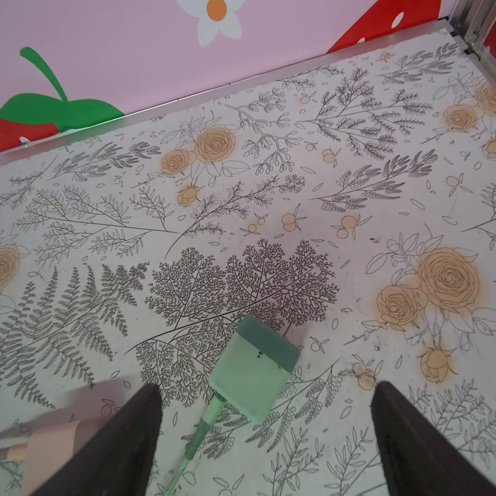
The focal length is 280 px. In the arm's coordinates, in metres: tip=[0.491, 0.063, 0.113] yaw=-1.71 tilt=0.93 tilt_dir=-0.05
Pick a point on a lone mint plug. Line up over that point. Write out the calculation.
Lone mint plug: pixel (253, 373)
Where the gripper would land: (286, 396)
Error right in the picture ≈ -0.018 m
Error up in the picture ≈ 0.013 m
Picture right, in the arm's axes = (cos(yaw), sin(yaw)) = (cos(-1.71), sin(-1.71)) = (-0.139, -0.990)
Picture up, in the arm's axes = (-sin(yaw), cos(yaw)) = (0.990, -0.139)
Move = error right × picture right + error up × picture up = -0.018 × (-0.139, -0.990) + 0.013 × (0.990, -0.139) = (0.015, 0.016) m
Goal = tip + move = (0.491, 0.063) + (0.015, 0.016) = (0.506, 0.079) m
Length of the move = √(0.015² + 0.016²) = 0.022 m
Lined up before the move (within 0.02 m)? 0.022 ≥ 0.02, so no
